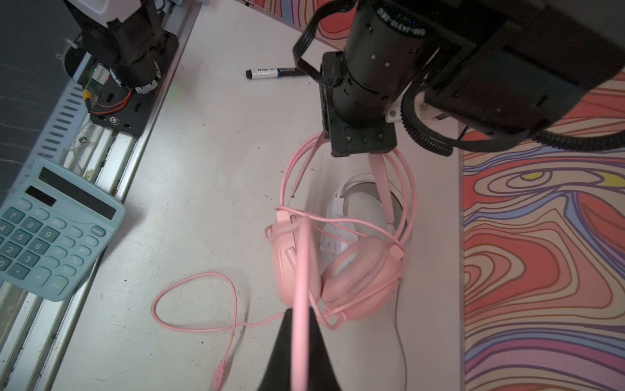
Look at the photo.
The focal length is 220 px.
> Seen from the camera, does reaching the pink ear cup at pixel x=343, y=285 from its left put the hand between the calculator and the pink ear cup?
Yes.
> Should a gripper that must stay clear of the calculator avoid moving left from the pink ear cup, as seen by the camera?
Yes.
